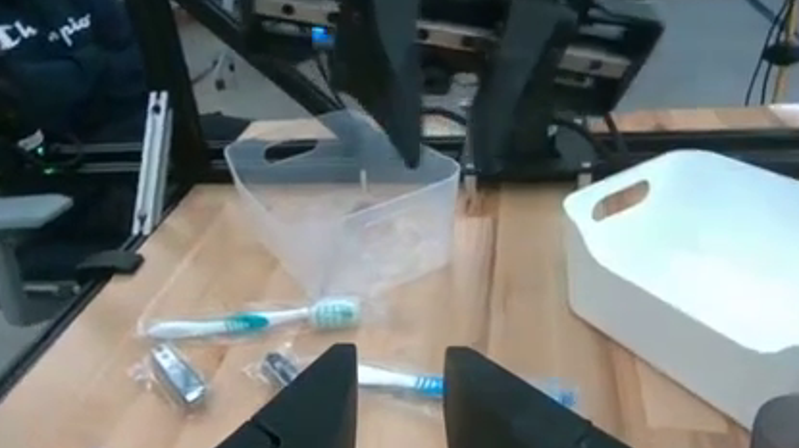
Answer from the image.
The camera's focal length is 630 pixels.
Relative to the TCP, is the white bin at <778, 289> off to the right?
yes
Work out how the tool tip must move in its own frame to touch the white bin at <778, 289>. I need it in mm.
right: 278 mm, down: 110 mm, forward: 292 mm
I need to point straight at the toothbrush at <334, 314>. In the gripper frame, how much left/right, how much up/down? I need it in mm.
left: 25 mm, down: 143 mm
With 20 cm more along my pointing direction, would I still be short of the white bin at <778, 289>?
yes
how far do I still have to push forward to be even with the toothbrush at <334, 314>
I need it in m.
0.322 m
